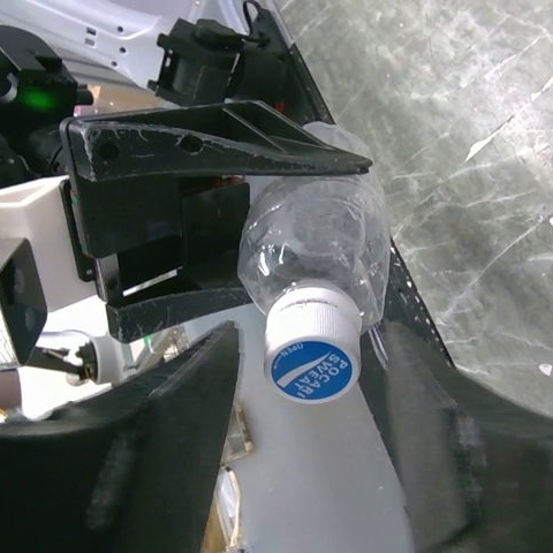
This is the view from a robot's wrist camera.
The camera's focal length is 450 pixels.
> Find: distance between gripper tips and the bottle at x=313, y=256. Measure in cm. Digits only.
2.7
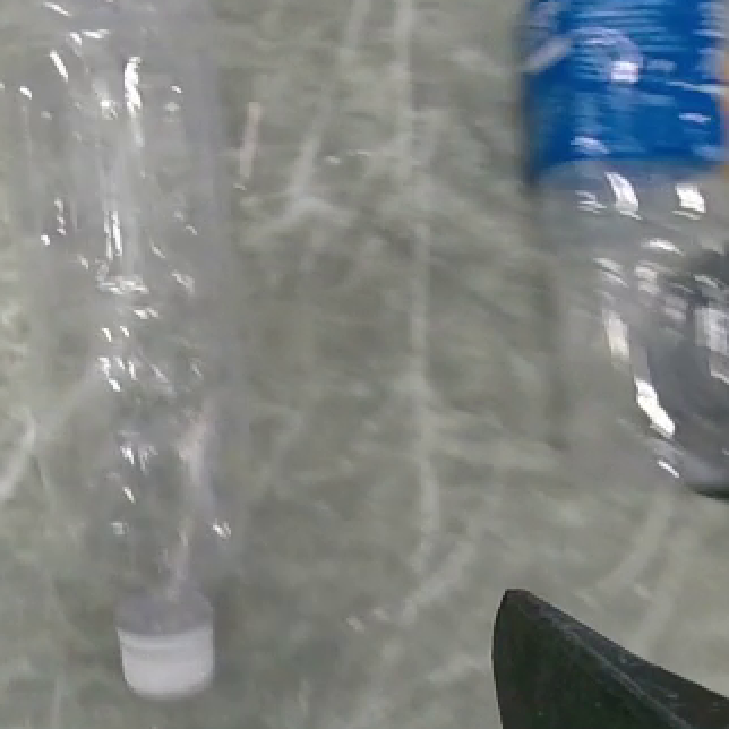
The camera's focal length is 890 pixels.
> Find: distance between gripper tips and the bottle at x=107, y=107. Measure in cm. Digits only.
20.6
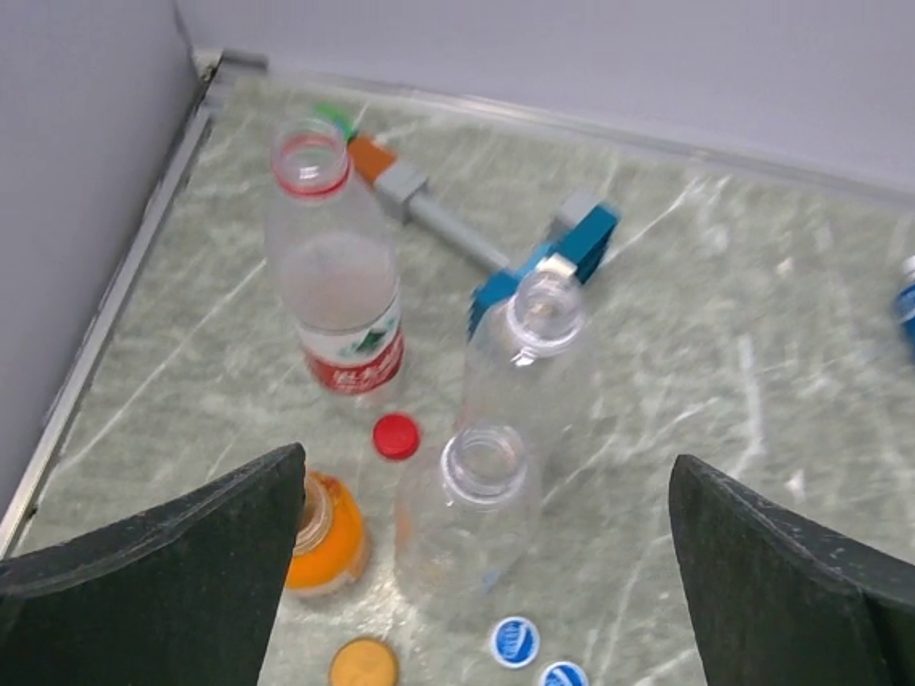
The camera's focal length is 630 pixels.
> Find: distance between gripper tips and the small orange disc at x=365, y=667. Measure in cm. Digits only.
27.3
